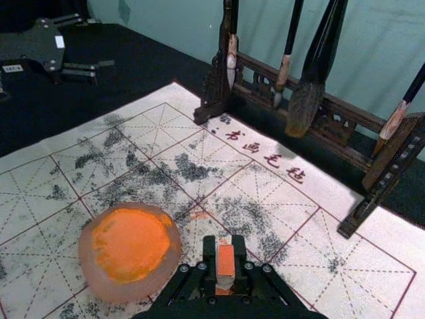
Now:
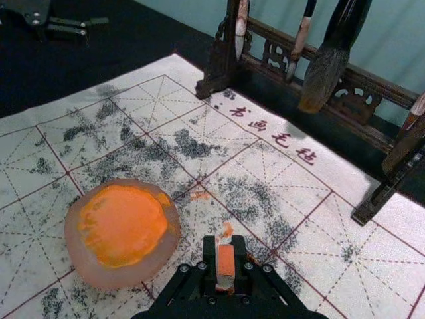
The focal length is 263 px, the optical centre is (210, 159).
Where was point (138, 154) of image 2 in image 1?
[142, 178]
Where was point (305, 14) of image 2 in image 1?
[285, 53]
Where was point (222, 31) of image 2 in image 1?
[215, 64]
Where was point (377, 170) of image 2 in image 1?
[360, 186]
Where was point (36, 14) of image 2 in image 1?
[52, 61]
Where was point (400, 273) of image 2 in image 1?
[382, 282]
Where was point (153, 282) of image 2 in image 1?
hidden
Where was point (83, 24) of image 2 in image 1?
[92, 67]
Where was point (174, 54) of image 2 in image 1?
[173, 82]
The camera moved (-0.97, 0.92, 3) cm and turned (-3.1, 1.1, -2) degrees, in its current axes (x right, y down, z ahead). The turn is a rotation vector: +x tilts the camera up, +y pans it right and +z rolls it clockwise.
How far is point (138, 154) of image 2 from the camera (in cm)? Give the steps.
Match in image 1: (142, 178)
Lens distortion: small
Without the rotation = (142, 178) rotated by (3.1, -1.1, 2) degrees = (136, 161)
Disparity in y = 161 − 154 = 7 px, too small to triangulate
Depth by eye ≈ 30.0 cm
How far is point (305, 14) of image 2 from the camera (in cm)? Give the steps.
Match in image 1: (285, 53)
Lens distortion: small
Without the rotation = (285, 53) rotated by (3.1, -1.1, 2) degrees = (285, 39)
Disparity in y = 39 − 14 = 25 px
Pixels from centre = 39 − 159 = -120 px
Depth = (focal length × move down − pixels from centre × move ahead) / disparity = (263 × 0.92 − (-120) × 3) / 25 = (241.96 − (-360)) / 25 = 601.96 / 25 = 24.1 cm
